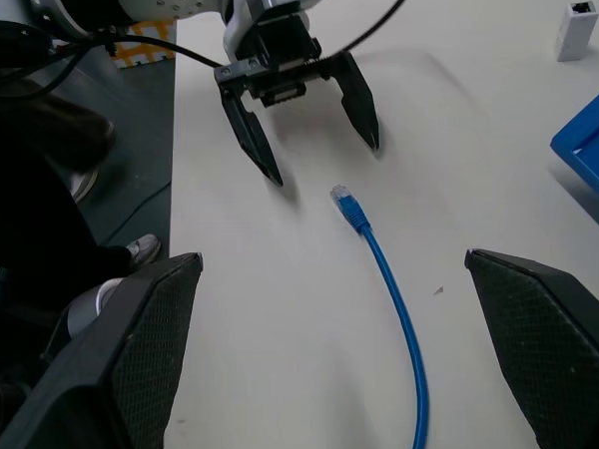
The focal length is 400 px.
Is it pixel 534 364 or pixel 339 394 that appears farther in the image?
pixel 339 394

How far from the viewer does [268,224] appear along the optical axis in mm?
278

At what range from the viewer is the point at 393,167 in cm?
28.4

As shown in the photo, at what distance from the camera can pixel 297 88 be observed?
0.970 feet

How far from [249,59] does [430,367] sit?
0.219 m

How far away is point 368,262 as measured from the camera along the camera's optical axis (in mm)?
243

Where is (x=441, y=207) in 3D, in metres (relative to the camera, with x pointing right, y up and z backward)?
(0.092, 0.011, -0.256)

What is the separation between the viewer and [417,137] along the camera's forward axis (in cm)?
29.6

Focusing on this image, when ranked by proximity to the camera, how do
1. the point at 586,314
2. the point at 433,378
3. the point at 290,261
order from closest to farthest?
the point at 586,314 → the point at 433,378 → the point at 290,261

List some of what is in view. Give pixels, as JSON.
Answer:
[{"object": "cable", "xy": [392, 285]}]

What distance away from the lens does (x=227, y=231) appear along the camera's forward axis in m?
0.283

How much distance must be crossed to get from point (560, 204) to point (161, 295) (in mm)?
253

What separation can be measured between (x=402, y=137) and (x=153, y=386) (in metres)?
0.270

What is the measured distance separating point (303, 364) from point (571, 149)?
195 millimetres

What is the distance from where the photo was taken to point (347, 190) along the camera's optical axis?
0.917ft

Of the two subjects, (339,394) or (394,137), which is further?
(394,137)

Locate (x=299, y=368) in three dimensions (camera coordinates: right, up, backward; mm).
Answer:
(0, -79, -214)

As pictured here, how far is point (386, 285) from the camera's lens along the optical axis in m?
0.231
